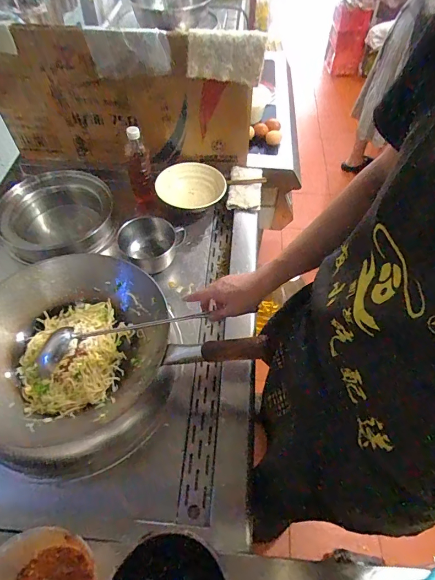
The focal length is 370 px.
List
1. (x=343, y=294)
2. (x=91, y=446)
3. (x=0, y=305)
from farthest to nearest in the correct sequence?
(x=0, y=305) → (x=91, y=446) → (x=343, y=294)

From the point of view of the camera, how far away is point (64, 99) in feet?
3.29

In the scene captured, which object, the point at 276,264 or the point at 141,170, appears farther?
the point at 141,170

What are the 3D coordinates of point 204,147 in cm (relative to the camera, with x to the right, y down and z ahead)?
(-4.1, -43.4, 110.6)

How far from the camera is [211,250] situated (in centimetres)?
105.8

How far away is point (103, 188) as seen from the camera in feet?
3.73

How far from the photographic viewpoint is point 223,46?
32.81 inches

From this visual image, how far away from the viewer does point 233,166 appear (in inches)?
45.49

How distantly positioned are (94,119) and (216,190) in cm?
41.0

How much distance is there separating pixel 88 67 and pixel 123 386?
0.81 metres

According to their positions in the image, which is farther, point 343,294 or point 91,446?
point 91,446

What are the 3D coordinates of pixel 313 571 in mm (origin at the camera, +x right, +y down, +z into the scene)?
(149, 436, 579)

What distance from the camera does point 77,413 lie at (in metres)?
0.70

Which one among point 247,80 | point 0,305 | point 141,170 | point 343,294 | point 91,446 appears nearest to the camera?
point 343,294

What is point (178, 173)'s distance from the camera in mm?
1117

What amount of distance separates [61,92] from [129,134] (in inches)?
8.95

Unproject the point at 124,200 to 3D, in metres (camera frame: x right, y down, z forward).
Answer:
(-0.297, -0.287, 1.158)

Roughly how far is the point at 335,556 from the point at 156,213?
3.090 feet

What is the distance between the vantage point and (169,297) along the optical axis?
0.95m

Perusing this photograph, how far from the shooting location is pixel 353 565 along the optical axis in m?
0.58

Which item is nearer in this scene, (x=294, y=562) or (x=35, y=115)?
(x=294, y=562)

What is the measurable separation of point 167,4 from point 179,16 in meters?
0.11

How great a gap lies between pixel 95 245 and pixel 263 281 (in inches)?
23.84
